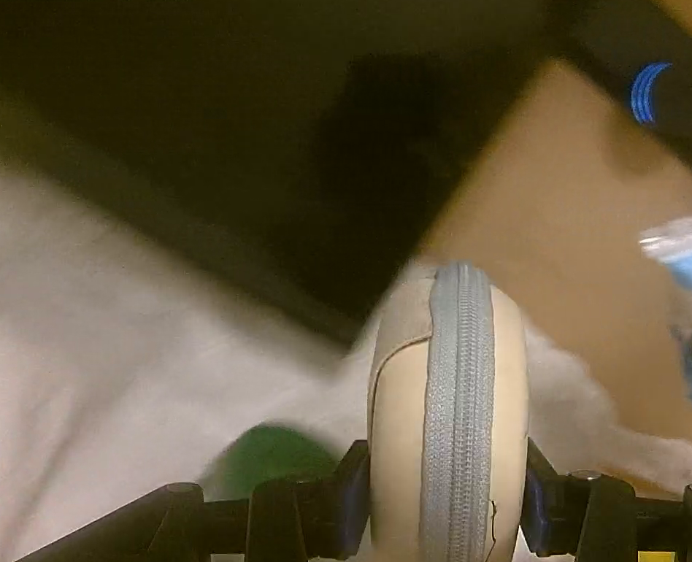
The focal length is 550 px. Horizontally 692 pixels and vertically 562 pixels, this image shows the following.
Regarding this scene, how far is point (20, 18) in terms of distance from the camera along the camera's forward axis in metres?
0.268

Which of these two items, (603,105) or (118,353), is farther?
(603,105)

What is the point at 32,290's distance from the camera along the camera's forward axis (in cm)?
29.0

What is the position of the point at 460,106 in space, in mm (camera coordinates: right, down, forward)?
(60, -95, 280)

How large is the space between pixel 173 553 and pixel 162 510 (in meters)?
0.016

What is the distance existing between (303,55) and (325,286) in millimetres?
136

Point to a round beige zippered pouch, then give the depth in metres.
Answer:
(449, 416), 0.096 metres

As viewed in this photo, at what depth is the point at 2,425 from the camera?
224mm

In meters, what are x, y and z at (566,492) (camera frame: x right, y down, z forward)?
(0.039, 0.039, 0.088)

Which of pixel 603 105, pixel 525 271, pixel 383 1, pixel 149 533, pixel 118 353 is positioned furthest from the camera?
pixel 525 271

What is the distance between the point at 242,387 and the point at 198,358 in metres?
0.037

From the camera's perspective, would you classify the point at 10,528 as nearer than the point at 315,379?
Yes

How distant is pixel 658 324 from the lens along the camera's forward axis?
1.546ft

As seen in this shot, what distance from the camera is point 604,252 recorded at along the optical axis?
44.9cm

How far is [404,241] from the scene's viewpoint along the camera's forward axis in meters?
0.314

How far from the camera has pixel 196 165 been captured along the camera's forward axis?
30.5 cm

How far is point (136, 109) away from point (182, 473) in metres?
0.211

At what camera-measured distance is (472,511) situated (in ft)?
0.293
